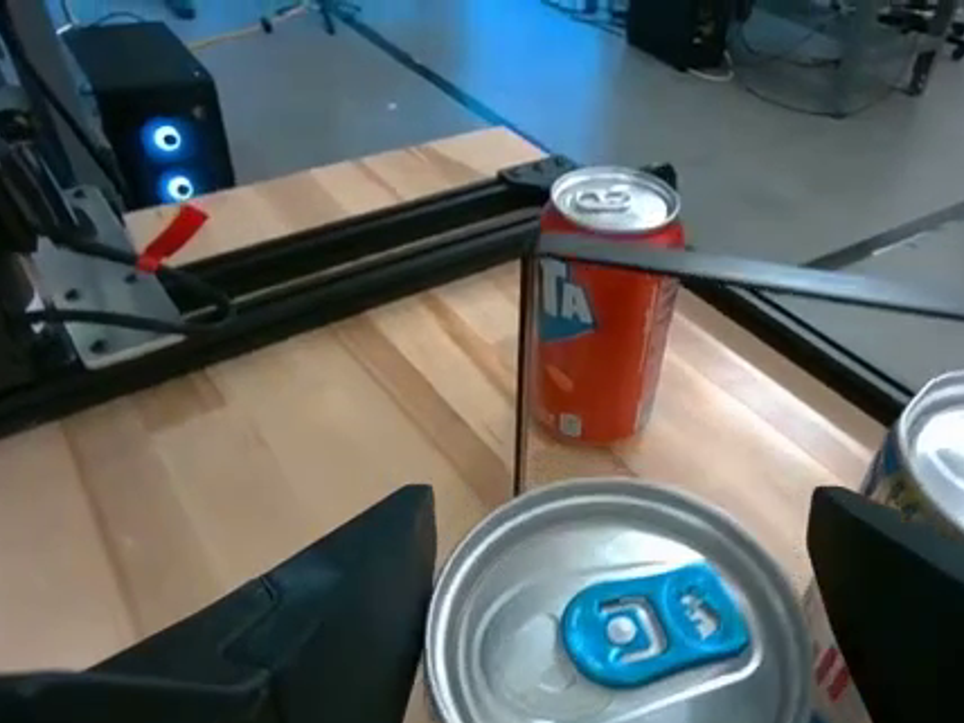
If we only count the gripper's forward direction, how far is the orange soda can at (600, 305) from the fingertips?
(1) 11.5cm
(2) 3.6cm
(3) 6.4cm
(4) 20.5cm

(4)

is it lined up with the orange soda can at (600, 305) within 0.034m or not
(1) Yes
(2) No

(1)

